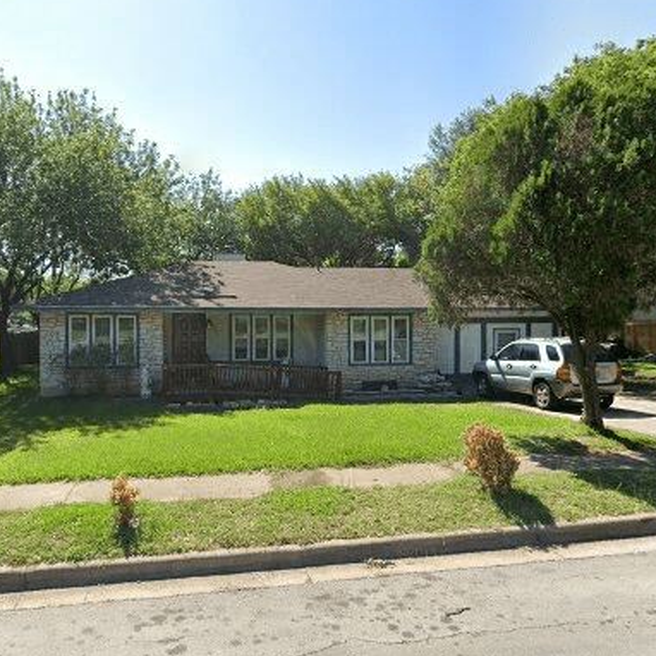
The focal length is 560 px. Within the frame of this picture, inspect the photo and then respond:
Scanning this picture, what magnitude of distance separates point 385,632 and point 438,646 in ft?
1.37

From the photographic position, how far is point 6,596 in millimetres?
5126

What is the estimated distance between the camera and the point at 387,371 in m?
18.9

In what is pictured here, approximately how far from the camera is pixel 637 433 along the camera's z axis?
12.1 metres

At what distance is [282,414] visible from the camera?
13.5m

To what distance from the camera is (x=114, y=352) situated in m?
16.7

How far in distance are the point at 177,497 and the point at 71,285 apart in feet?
72.8

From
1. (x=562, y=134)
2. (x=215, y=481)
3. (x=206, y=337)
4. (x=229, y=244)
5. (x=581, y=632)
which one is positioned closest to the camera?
(x=581, y=632)

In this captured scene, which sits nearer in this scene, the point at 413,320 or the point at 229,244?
the point at 413,320

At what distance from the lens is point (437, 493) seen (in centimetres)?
769

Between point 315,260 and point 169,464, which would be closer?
point 169,464

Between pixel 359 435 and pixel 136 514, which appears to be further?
pixel 359 435

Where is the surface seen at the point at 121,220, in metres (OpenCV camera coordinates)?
(-7.93, -4.11, 20.52)

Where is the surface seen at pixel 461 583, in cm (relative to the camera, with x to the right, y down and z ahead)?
(124, 244, 570)

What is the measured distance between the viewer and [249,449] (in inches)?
385

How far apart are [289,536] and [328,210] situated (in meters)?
31.3

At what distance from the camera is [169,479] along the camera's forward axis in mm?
8070

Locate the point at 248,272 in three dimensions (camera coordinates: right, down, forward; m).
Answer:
(-3.12, -2.16, 21.22)

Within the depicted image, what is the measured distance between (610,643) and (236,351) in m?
15.2

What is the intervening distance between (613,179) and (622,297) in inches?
78.5

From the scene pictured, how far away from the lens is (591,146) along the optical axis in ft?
30.7

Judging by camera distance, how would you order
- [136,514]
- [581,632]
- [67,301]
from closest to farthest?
1. [581,632]
2. [136,514]
3. [67,301]

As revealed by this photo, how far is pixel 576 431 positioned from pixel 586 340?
180cm
